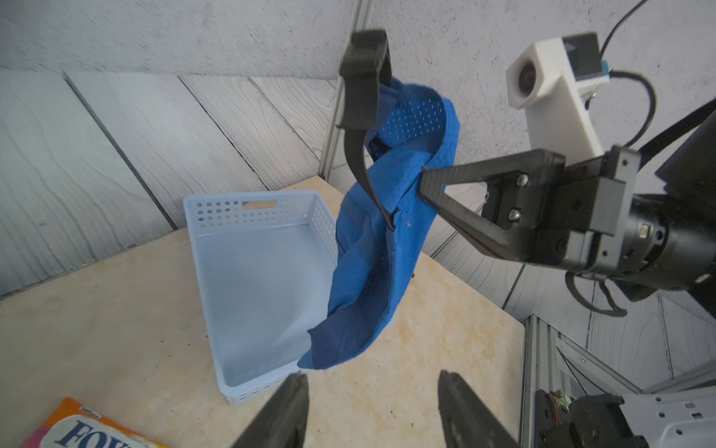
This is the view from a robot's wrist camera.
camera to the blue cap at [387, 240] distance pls Roughly 15.7 centimetres.
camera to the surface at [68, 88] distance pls Roughly 28.8 centimetres.
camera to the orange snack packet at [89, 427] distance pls Roughly 25.3 centimetres.
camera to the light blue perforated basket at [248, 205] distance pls Roughly 48.4 centimetres.
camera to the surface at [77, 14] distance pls Roughly 26.7 centimetres.
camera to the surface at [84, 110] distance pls Roughly 30.6 centimetres.
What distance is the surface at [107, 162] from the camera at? Roughly 34.7 centimetres.
